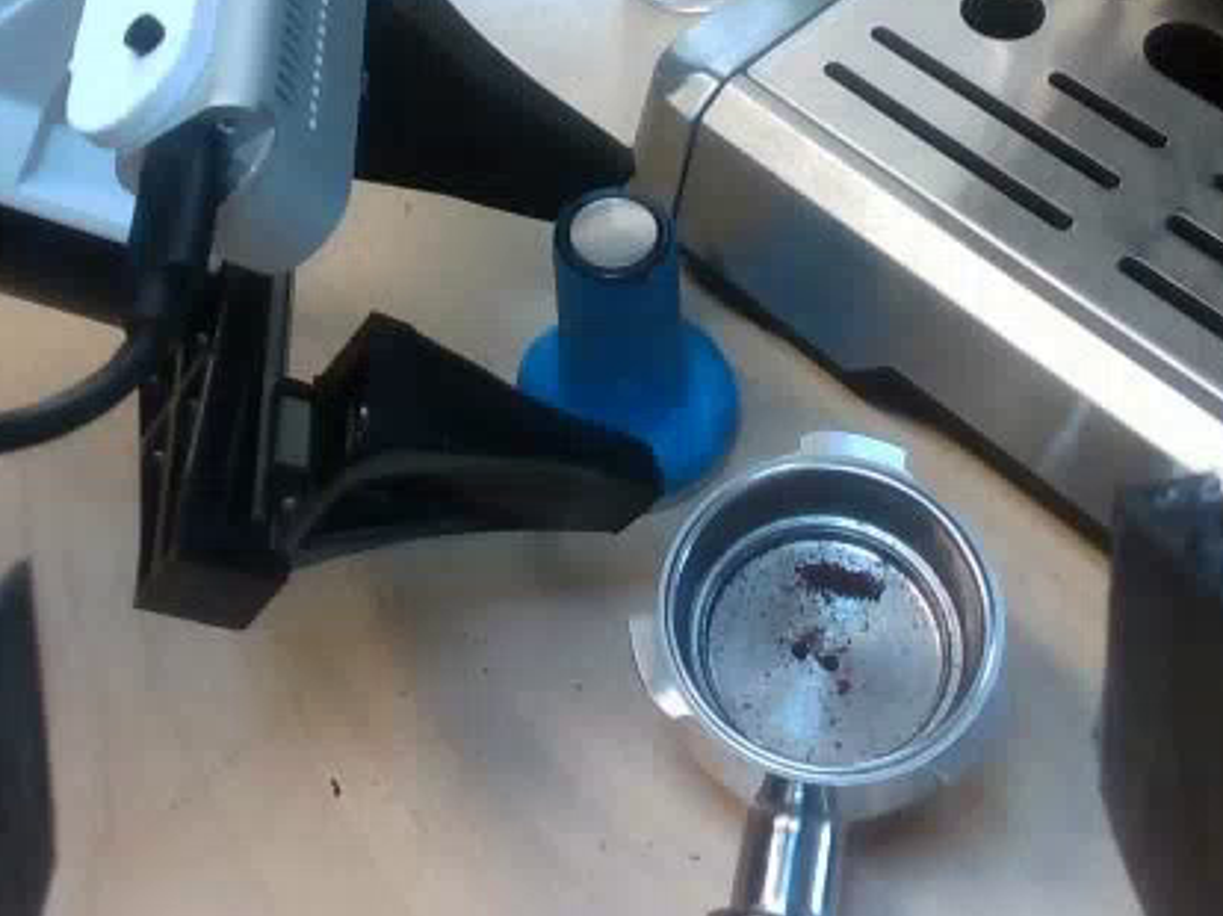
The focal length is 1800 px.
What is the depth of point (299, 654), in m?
0.384
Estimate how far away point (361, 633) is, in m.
0.386
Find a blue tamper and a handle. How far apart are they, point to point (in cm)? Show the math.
Blue tamper: at (618, 364), depth: about 37.7 cm
Handle: at (784, 870), depth: about 31.5 cm
Offset across the image: about 8.7 cm
Depth offset = 37.7 - 31.5 = 6.2 cm
Straight-line distance = sqrt(offset across the image^2 + depth offset^2) = sqrt(8.7^2 + 6.2^2) = 10.7 cm
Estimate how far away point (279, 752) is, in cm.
37.1
